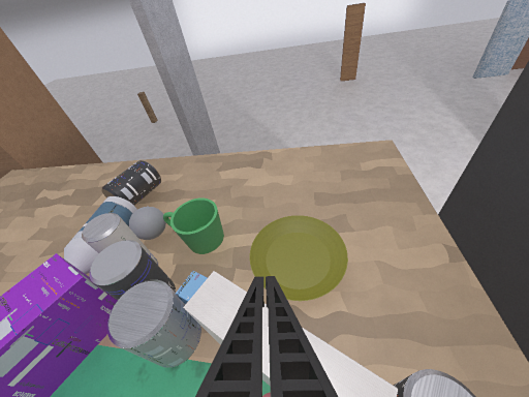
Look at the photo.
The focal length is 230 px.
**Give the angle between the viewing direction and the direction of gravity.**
46 deg.

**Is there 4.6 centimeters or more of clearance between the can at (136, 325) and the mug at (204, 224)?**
Yes.

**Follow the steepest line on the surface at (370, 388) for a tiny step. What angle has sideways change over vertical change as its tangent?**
90 deg.

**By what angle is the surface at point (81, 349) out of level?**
90 deg.

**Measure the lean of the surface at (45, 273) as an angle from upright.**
90 deg.

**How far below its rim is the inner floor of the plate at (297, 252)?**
1.9 centimeters.

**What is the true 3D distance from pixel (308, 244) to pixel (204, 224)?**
21.4 centimeters.

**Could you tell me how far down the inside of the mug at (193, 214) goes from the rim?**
6.7 centimeters.

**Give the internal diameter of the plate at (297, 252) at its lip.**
15.9 centimeters.

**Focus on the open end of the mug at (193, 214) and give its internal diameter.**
7.5 centimeters.

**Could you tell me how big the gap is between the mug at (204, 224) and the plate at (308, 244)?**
6.5 centimeters.

